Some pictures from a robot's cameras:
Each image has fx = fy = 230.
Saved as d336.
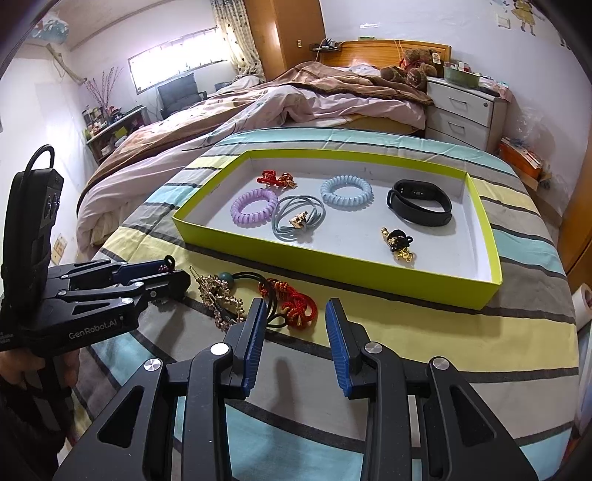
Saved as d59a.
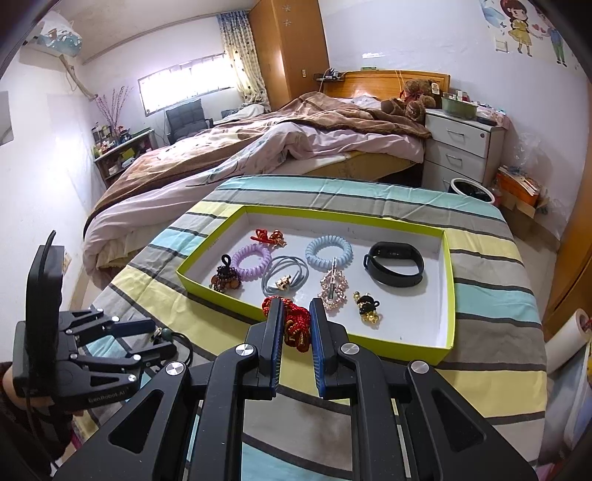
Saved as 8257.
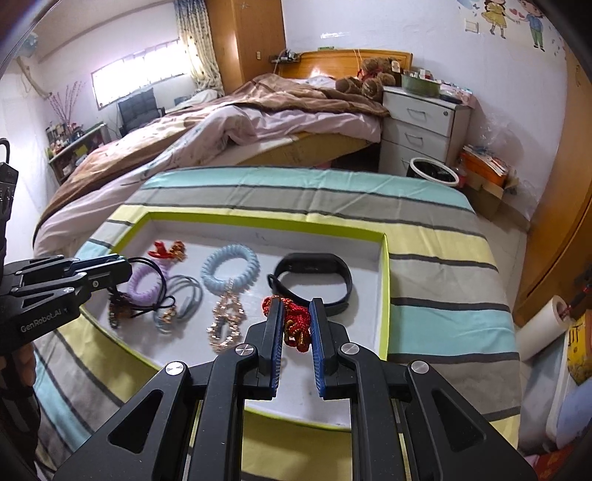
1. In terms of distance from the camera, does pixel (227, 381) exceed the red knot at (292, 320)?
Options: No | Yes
No
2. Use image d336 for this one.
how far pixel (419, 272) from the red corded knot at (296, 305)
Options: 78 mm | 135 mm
78 mm
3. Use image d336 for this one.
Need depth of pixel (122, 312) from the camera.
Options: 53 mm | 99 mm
99 mm
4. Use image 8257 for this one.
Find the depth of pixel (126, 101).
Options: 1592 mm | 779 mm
1592 mm
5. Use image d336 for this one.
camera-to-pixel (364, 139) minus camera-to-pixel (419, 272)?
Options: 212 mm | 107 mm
212 mm
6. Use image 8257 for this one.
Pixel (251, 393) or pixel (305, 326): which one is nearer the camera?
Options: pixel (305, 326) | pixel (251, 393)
pixel (251, 393)
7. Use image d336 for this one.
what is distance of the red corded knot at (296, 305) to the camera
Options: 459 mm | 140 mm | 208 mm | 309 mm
140 mm
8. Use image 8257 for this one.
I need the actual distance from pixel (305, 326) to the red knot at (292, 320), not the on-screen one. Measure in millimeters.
9 mm
